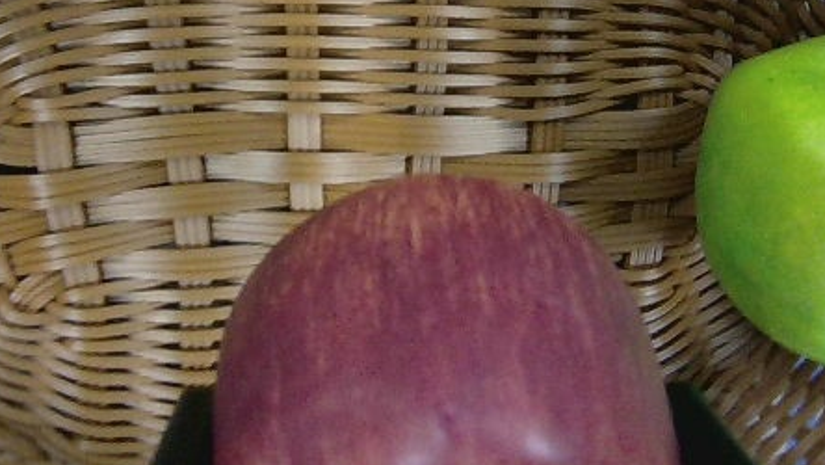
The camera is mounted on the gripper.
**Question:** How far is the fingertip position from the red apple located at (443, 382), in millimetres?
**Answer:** That's about 49 millimetres.

